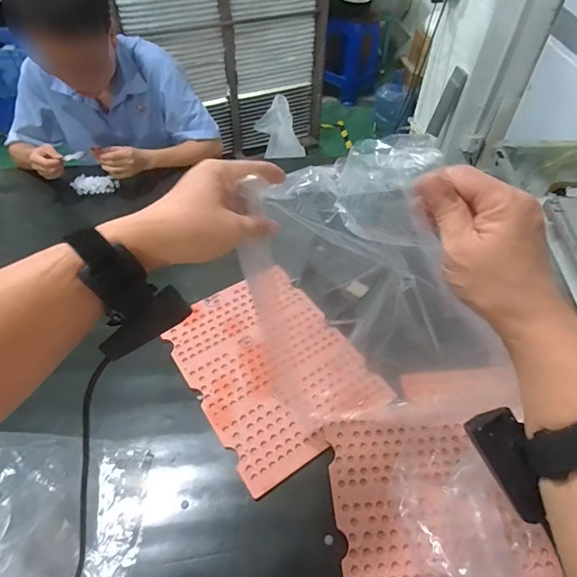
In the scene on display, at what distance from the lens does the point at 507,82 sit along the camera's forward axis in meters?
1.704

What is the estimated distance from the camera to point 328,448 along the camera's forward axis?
25.56 inches

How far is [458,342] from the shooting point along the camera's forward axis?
45.1 centimetres

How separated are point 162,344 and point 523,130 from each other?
4.770 ft

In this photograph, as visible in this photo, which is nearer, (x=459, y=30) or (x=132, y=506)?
(x=132, y=506)

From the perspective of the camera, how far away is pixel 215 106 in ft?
6.609

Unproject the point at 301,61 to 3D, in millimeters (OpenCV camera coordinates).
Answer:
(66, -1126, 2037)

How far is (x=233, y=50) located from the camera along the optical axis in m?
1.871

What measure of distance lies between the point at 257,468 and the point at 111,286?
1.493 ft

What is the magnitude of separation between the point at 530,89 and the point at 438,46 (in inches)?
25.92

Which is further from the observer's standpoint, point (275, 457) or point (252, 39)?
point (252, 39)

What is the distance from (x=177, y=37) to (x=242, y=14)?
301mm

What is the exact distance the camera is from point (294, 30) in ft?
6.315

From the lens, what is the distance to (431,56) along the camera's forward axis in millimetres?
1968

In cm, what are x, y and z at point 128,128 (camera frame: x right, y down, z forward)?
(-45.2, -45.2, 115.9)

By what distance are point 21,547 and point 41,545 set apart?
0.022 meters

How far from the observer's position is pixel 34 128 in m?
1.109

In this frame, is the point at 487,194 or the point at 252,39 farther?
the point at 252,39

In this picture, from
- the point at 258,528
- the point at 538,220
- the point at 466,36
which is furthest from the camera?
the point at 466,36

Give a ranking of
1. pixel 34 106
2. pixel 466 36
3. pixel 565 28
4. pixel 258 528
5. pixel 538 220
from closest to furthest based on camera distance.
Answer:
1. pixel 538 220
2. pixel 258 528
3. pixel 34 106
4. pixel 565 28
5. pixel 466 36

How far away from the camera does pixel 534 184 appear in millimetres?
1109

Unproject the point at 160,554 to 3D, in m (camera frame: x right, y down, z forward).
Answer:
(-0.173, 0.360, 0.566)

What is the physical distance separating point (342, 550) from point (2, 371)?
0.504m
